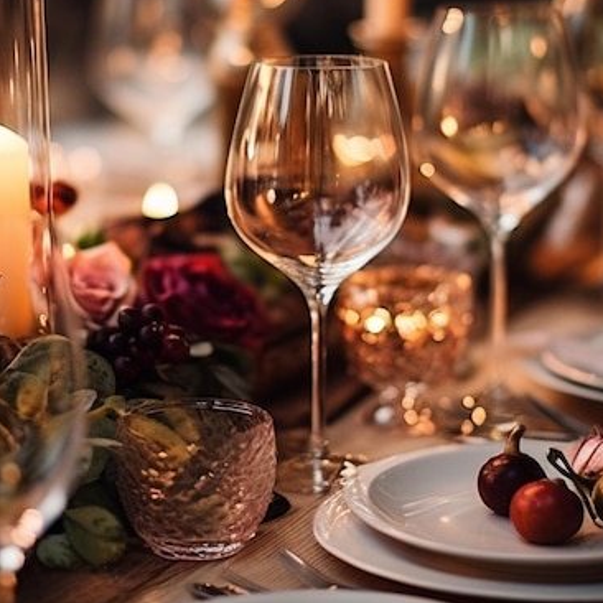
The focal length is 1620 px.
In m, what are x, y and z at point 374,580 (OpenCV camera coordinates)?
(0.05, 0.18, 1.04)

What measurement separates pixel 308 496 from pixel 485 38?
1.57ft

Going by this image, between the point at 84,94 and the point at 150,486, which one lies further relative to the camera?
the point at 84,94

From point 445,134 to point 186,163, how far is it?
3.10 ft

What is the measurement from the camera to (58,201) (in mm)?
1350

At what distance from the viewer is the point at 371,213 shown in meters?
1.17

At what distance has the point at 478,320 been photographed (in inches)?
68.5

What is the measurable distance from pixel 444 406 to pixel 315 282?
0.96 ft

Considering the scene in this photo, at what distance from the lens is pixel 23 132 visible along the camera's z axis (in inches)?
47.5

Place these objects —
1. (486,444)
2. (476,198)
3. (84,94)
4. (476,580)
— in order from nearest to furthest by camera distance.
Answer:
(476,580) → (486,444) → (476,198) → (84,94)

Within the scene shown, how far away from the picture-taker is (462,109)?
148cm

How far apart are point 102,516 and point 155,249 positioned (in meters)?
0.48

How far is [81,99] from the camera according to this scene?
5.47m

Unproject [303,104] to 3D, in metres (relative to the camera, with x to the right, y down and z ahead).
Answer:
(0.00, -0.14, 1.13)

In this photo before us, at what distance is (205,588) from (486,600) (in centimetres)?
18

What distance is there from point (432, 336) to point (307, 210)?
30 centimetres

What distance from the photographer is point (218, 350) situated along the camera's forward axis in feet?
4.26

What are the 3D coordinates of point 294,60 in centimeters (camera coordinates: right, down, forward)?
(-1, -18, 118)

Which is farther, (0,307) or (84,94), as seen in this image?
(84,94)

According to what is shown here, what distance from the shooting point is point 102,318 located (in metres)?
1.26

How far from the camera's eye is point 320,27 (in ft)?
18.9

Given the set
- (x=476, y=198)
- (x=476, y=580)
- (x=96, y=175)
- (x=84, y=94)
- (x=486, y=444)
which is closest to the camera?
(x=476, y=580)

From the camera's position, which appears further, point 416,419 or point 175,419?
point 416,419
